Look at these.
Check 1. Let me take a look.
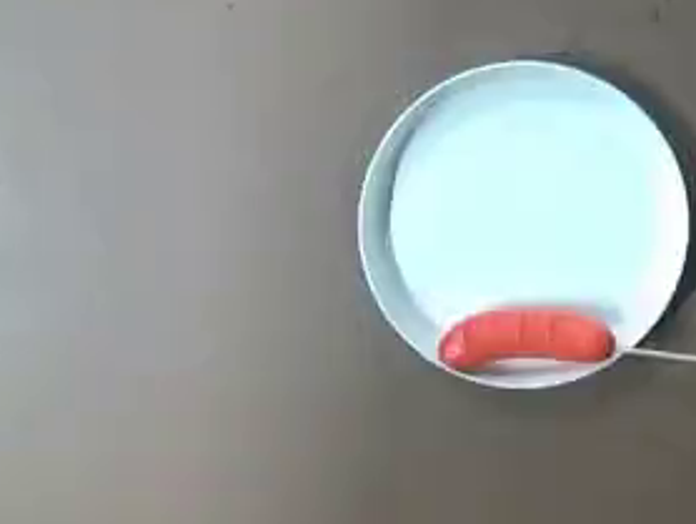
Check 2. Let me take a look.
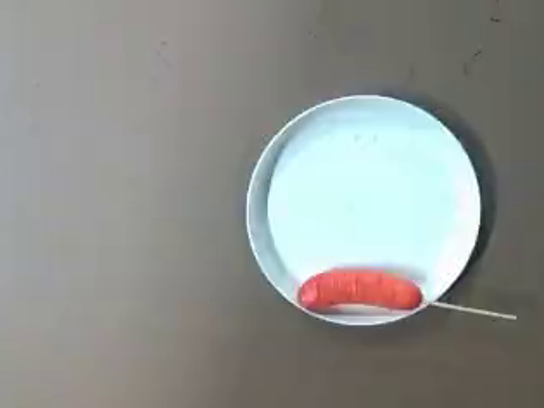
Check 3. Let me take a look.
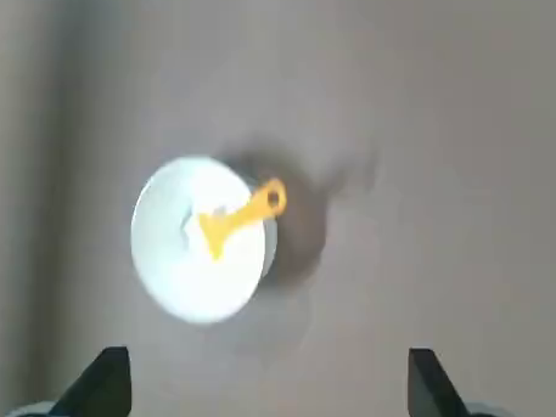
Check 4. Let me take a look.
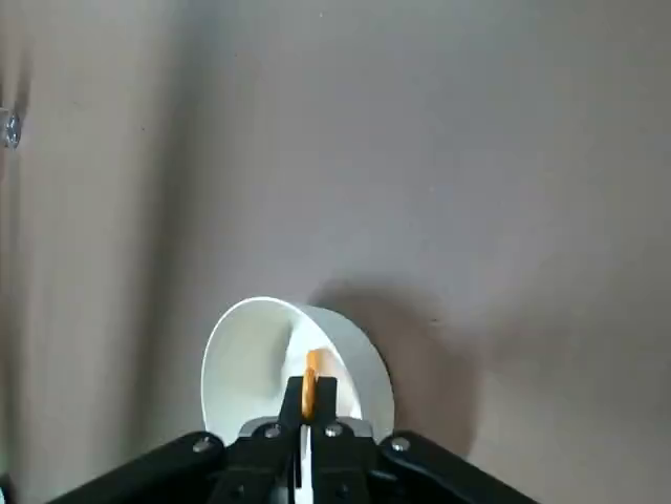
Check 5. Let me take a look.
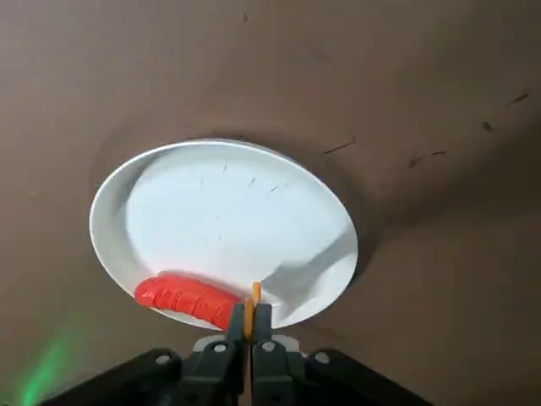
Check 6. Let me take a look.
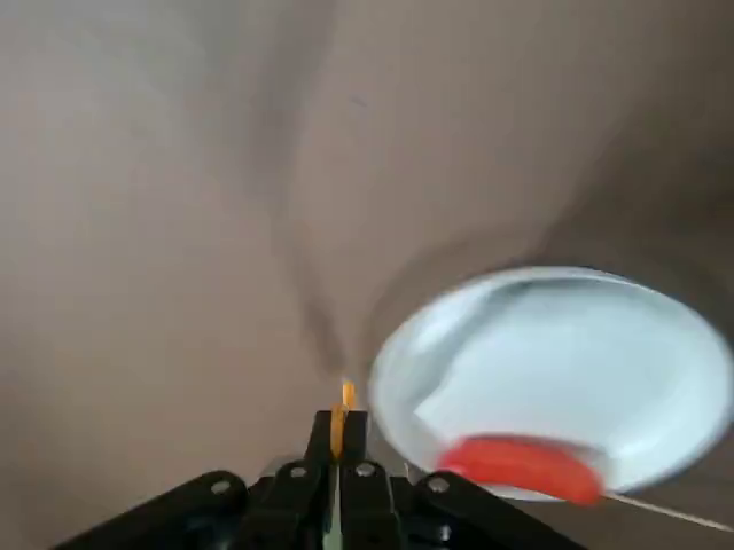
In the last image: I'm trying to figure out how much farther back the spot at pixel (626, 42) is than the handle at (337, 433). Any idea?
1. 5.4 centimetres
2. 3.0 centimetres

2. 3.0 centimetres

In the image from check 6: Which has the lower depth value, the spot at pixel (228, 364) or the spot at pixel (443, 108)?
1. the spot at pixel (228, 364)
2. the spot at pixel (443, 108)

2. the spot at pixel (443, 108)

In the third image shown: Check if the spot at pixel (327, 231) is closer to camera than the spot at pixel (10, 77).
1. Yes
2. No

1. Yes

